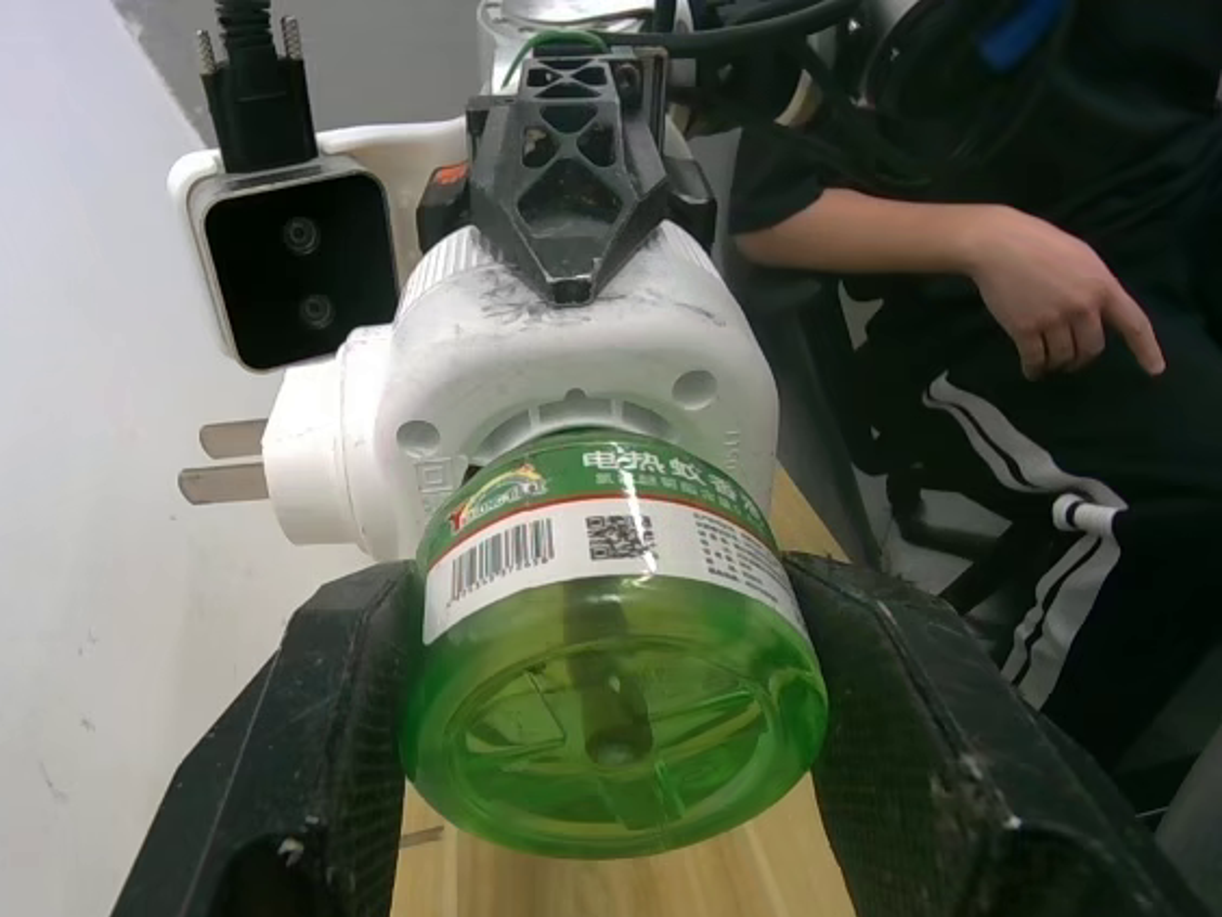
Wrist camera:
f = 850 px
**will need to grip the bottle at (618,699), how wide is it
(in millimetres)**
37 mm

**Can you tell how far the bottle at (618,699) is from the camera, in millimetres?**
80 mm

